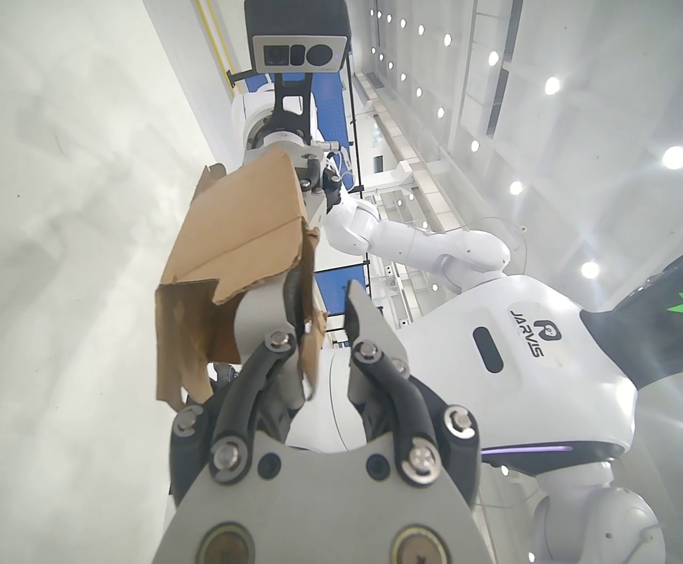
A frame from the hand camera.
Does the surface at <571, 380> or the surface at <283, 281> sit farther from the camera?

the surface at <571, 380>

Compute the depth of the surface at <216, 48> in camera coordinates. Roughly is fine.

~2.1 m

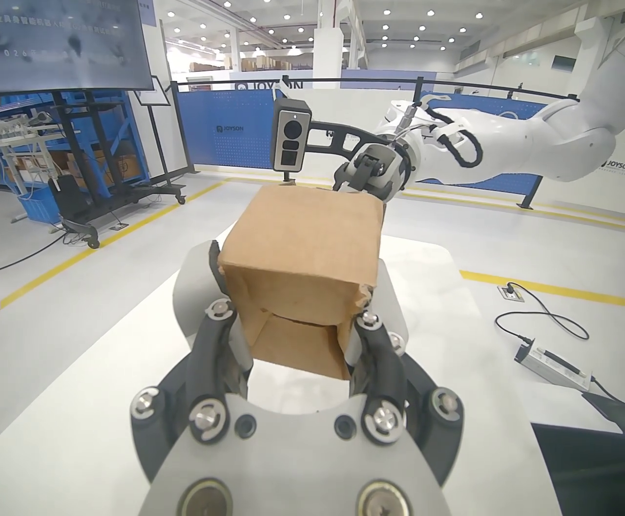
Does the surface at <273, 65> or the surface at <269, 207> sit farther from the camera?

the surface at <273, 65>

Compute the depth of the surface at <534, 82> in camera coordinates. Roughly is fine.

~3.9 m

